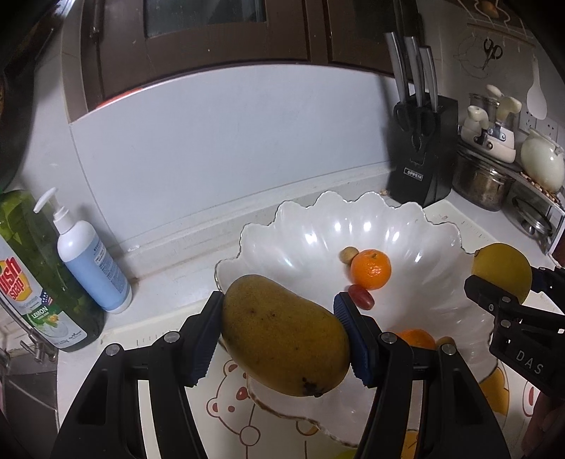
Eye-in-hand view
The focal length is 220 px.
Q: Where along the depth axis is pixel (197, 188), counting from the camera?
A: 0.273 m
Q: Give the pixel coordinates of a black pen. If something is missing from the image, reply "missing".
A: missing
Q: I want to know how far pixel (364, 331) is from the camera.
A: 0.079 m
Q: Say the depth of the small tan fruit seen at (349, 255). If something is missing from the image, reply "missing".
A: 0.255 m
